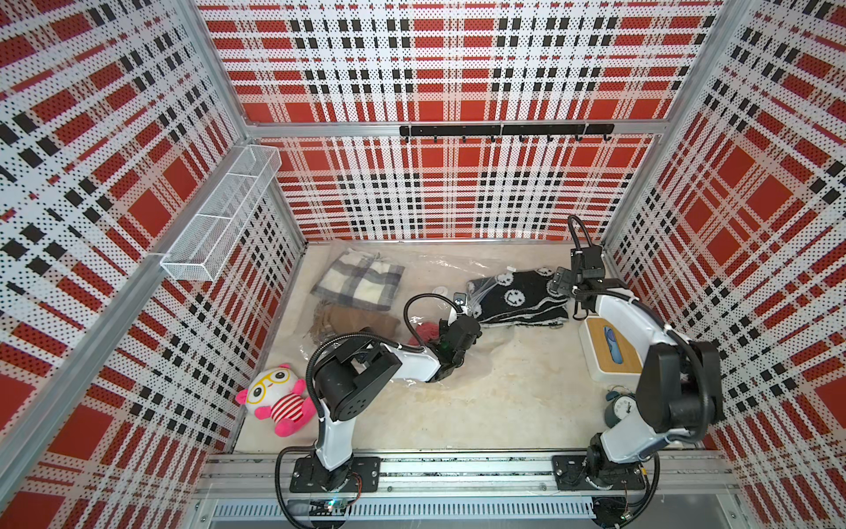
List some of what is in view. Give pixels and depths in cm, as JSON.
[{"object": "pink striped plush toy", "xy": [275, 394], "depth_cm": 79.0}, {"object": "aluminium front rail", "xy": [673, 474], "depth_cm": 76.5}]
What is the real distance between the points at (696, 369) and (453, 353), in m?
0.433
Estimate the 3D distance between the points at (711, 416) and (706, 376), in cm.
5.8
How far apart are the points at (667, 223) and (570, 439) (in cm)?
67.4
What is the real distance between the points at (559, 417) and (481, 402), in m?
0.204
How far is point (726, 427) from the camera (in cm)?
76.6
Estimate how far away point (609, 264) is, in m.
1.201
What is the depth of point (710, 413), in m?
0.463
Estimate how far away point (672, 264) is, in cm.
93.2
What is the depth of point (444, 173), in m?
1.060
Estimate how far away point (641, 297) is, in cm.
107.8
